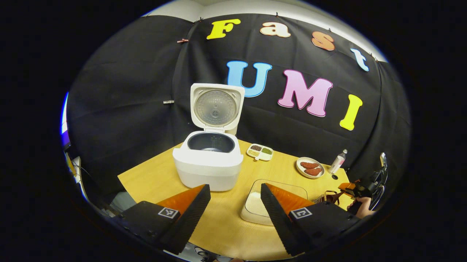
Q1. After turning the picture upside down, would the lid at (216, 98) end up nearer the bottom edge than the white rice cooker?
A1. Yes

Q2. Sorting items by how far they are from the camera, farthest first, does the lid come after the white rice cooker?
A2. No

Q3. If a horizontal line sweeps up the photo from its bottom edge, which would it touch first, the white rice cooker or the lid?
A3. The white rice cooker

